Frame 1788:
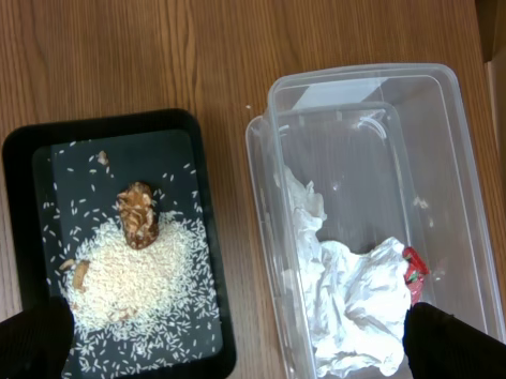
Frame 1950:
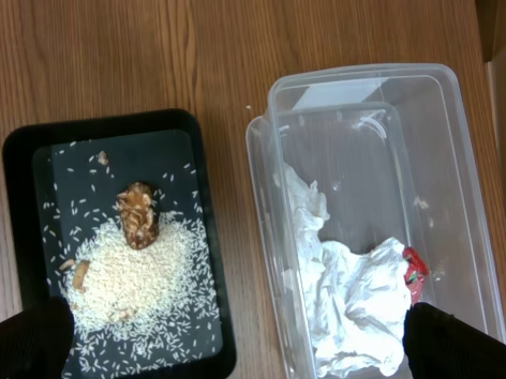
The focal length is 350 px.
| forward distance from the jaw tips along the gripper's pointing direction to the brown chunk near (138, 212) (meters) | 0.240 |
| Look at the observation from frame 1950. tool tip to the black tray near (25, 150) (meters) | 0.343 |
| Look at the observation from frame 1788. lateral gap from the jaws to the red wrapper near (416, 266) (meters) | right 0.183 |
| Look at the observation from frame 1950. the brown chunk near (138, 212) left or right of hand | left |
